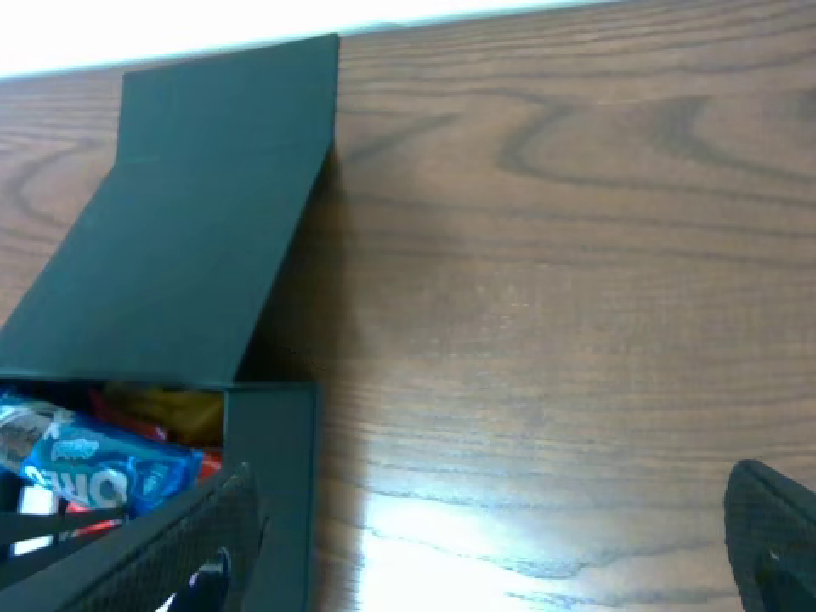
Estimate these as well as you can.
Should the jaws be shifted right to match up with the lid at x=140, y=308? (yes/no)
No.

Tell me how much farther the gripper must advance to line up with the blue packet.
Approx. 15.2 centimeters.

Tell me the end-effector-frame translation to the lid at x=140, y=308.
It's 21.2 centimeters to the left, 7.1 centimeters down and 23.0 centimeters forward.

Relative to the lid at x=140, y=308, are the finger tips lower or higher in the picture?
The finger tips are lower in the picture.

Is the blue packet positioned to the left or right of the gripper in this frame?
Pretty sure it's left.

